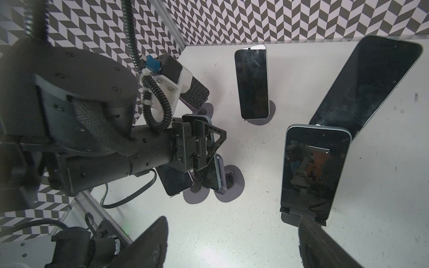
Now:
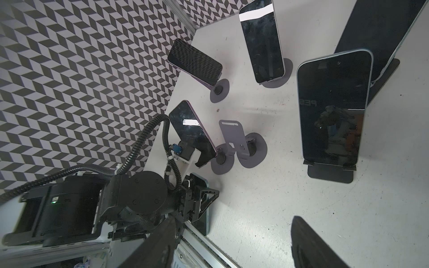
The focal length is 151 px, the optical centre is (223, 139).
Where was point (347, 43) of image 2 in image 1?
[325, 109]
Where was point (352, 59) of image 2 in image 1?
[336, 134]
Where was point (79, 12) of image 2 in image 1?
out of view
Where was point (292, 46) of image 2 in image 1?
[276, 91]
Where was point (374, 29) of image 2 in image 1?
[348, 105]
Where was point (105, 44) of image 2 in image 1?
[78, 35]
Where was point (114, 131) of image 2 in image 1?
hidden
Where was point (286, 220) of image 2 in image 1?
[256, 265]
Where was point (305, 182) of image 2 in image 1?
[277, 226]
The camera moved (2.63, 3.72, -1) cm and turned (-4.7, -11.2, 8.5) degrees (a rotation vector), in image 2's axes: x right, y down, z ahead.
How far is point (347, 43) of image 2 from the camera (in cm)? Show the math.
In image 1: (325, 109)
Lens distortion: small, but non-square pixels can throw off triangulation
Depth by eye ≈ 22.3 cm
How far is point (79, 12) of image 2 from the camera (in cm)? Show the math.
In image 1: out of view, so can't triangulate
Depth by eye ≈ 46.7 cm
